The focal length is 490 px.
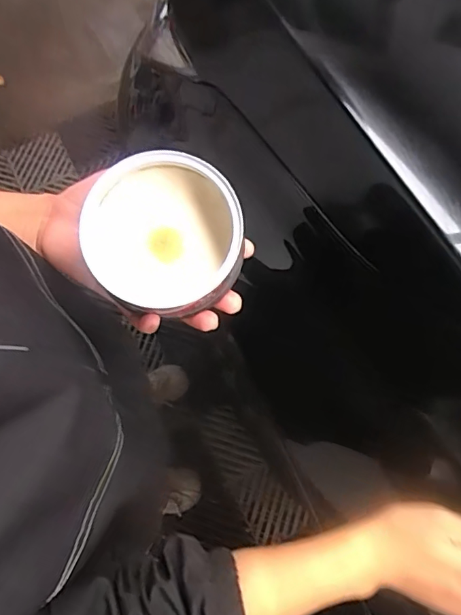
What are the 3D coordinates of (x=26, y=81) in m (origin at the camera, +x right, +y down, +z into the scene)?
(-0.876, -0.969, 2.129)

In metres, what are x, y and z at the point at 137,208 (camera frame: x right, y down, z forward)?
(-0.072, -0.076, 0.380)

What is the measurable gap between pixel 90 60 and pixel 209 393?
68.31 inches

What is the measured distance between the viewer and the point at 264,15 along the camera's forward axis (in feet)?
2.243

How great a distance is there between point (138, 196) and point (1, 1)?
7.778 ft

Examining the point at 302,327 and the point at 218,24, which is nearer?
the point at 302,327

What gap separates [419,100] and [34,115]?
5.952 feet

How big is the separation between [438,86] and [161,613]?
666 millimetres

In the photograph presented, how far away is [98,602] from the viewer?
0.337 m

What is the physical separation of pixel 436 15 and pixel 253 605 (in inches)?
25.05

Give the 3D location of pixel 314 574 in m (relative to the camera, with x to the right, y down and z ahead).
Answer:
(0.066, 0.211, 0.387)

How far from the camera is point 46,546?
283 millimetres

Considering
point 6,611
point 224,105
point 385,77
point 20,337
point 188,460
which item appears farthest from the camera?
point 188,460

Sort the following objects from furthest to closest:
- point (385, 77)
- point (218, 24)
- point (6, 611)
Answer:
point (218, 24)
point (385, 77)
point (6, 611)

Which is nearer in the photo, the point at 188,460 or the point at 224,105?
the point at 224,105

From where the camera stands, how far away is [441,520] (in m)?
0.384

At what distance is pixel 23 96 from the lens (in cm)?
210.4

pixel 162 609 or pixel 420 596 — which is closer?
pixel 162 609

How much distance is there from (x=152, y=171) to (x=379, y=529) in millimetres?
336

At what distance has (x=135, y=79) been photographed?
3.846 ft

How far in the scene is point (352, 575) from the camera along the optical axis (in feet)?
1.273

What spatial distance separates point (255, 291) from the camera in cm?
66.5

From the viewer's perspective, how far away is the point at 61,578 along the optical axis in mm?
291
